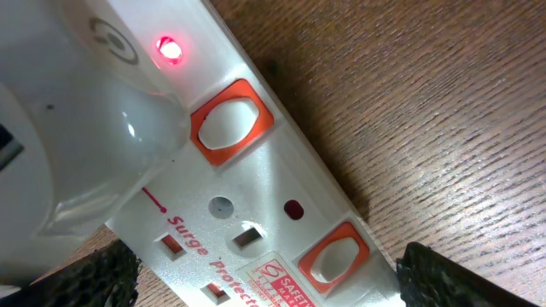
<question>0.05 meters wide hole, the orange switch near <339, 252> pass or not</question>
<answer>Yes</answer>
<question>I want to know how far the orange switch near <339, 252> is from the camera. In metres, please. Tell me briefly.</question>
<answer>The orange switch near <339, 252> is at a depth of 0.087 meters.</answer>
